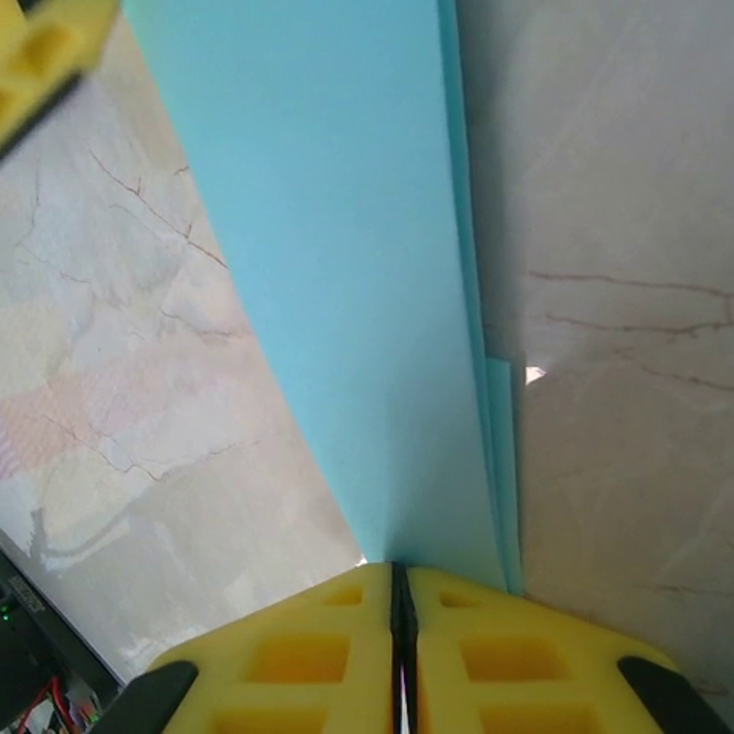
Prompt: offset fingertips→the folded paper @ (344, 276), gripper frame, all three axes
(in centimetres)
Response: left by 0.8, then up by 5.0, then forward by 0.4

